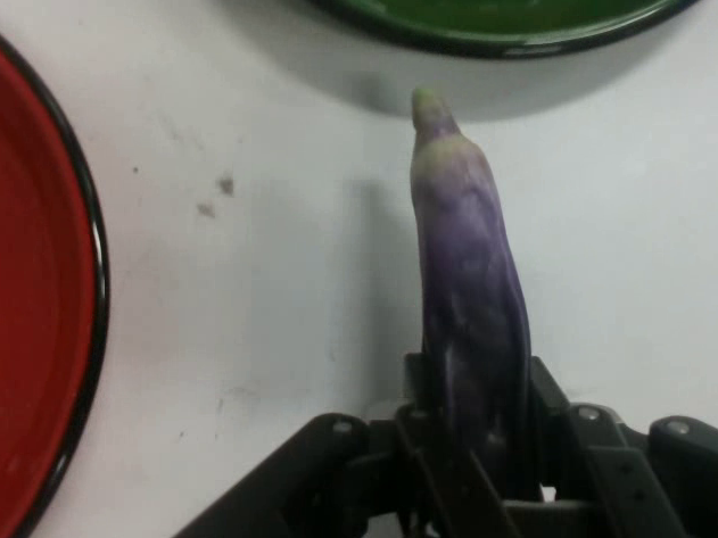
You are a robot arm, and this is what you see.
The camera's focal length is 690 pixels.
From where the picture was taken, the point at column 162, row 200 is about 0.252 metres away.
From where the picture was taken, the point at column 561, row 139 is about 0.256 metres away.
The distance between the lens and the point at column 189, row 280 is 0.248 metres.
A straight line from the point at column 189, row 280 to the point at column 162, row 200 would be 0.031 metres long.
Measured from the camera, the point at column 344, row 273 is 0.249 metres away.
